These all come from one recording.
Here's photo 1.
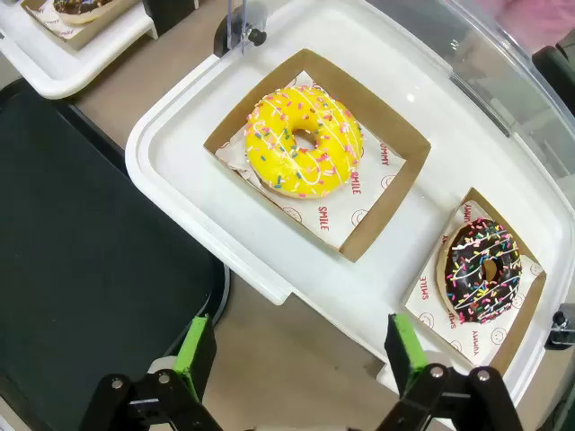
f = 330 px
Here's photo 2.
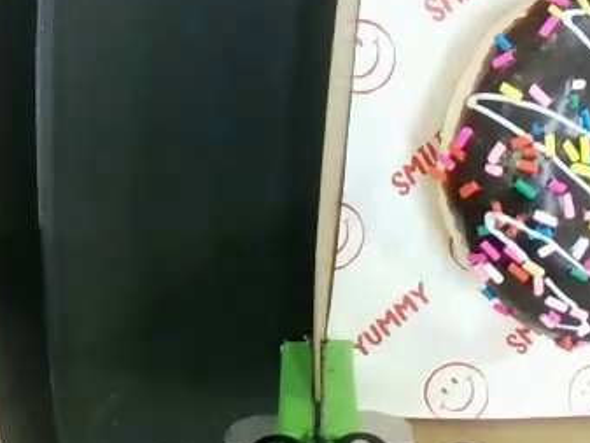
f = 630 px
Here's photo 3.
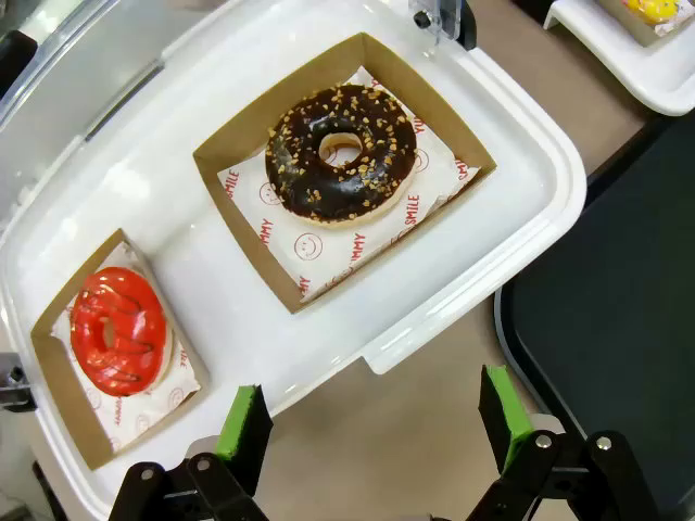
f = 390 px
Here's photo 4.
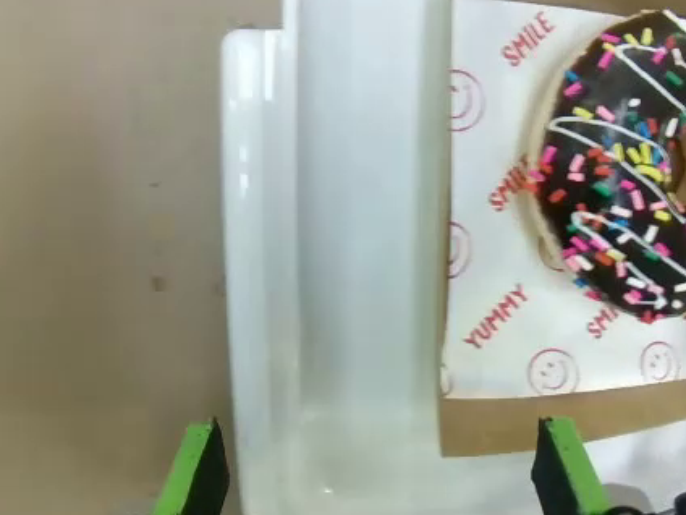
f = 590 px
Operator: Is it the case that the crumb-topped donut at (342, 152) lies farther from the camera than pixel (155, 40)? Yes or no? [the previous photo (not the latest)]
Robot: no
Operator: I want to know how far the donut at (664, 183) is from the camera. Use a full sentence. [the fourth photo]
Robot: The camera sees the donut at (664, 183) at a depth of 5.7 inches.
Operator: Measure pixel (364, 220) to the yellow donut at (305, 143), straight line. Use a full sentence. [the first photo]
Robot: Between pixel (364, 220) and the yellow donut at (305, 143), the distance is 3.1 inches.
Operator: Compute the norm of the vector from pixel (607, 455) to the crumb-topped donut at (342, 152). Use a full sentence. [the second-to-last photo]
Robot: distance from pixel (607, 455) to the crumb-topped donut at (342, 152) is roughly 8.4 inches
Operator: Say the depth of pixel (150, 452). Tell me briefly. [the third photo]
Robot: The range from the camera to pixel (150, 452) is 10.2 inches.
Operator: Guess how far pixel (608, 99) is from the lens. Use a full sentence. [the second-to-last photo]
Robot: The distance between the camera and pixel (608, 99) comes out to 9.1 inches.
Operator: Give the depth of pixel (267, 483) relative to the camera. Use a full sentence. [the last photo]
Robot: Relative to the camera, pixel (267, 483) sits at a depth of 6.7 inches.
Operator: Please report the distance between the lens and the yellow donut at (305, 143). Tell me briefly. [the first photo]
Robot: The depth of the yellow donut at (305, 143) is 10.0 inches.
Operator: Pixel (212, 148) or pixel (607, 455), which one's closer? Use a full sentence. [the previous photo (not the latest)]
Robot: Comparing pixel (607, 455) and pixel (212, 148), the smaller distance from the camera belongs to pixel (607, 455).
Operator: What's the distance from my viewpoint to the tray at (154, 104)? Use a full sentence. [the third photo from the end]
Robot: The camera sees the tray at (154, 104) at a depth of 6.1 inches.
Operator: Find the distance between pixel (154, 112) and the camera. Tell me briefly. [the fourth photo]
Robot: The scene depth at pixel (154, 112) is 6.4 inches.
